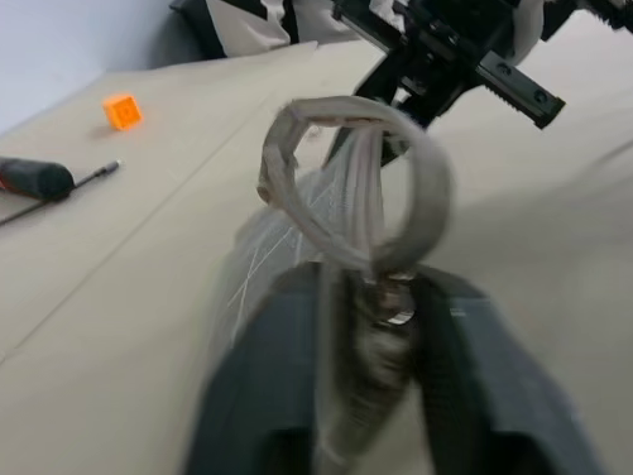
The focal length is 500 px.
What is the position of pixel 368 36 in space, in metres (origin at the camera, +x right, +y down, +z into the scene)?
(0.022, -0.088, 0.218)

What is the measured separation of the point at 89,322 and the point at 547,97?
0.260 metres

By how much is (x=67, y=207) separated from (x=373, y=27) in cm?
32.2

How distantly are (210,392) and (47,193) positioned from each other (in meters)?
0.424

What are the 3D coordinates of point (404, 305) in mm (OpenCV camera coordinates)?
(15, 11, 83)

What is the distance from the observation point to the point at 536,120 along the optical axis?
0.207 m

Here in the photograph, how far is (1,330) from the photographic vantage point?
0.293 metres

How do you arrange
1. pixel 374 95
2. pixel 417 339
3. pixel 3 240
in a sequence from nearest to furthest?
pixel 417 339 → pixel 374 95 → pixel 3 240

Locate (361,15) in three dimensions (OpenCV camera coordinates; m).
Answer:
(0.019, -0.095, 0.214)

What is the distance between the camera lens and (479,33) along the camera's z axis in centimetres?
18.9

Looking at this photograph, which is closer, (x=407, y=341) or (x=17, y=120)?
(x=407, y=341)

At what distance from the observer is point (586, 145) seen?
0.324 meters

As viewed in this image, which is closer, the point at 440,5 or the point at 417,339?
the point at 417,339

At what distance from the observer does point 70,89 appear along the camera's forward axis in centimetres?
79.5

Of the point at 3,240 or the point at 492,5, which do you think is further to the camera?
the point at 3,240

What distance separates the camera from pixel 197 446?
6.0cm

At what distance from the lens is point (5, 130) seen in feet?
2.257

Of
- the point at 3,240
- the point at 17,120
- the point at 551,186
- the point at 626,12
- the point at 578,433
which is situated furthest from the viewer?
the point at 17,120

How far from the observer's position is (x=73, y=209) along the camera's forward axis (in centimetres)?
41.9

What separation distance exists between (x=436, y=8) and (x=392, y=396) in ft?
0.511

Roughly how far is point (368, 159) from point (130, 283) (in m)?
0.239

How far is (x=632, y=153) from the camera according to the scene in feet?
1.002

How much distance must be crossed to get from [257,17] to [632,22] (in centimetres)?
70.0
